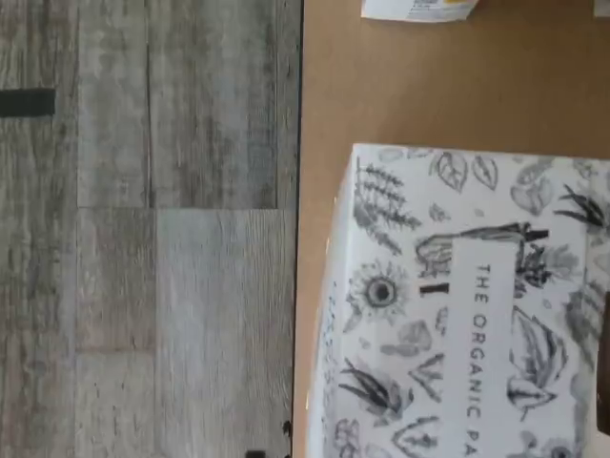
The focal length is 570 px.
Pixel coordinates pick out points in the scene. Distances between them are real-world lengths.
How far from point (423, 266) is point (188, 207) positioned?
0.924ft

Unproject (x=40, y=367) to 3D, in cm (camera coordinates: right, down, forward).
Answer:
(-18.3, 8.6, 39.0)

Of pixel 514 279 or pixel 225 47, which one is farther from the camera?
pixel 225 47

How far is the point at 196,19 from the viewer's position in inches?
15.41

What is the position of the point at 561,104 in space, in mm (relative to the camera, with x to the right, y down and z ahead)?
(136, -74, 317)

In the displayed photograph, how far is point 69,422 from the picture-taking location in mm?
389

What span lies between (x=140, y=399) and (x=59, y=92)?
21.4 centimetres

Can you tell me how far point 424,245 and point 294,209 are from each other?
0.26 m

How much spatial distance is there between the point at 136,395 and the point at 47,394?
0.06 m

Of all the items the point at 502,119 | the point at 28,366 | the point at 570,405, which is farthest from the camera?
the point at 28,366

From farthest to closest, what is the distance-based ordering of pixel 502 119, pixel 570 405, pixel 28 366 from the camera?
pixel 28 366 > pixel 502 119 > pixel 570 405

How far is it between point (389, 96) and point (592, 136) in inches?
4.45

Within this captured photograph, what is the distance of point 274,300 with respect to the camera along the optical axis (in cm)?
39.2

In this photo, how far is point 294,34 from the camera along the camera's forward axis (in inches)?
15.43

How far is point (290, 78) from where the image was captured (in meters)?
0.39

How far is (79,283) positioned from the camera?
1.278 ft

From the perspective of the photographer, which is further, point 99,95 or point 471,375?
point 99,95

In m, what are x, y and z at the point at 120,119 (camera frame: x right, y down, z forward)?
(-0.130, -0.081, 0.391)

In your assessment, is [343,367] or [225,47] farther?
[225,47]

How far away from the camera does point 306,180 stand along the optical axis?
31.8cm

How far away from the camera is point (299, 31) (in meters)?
0.39

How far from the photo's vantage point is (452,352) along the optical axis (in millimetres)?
131

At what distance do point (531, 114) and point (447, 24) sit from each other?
6.8 cm
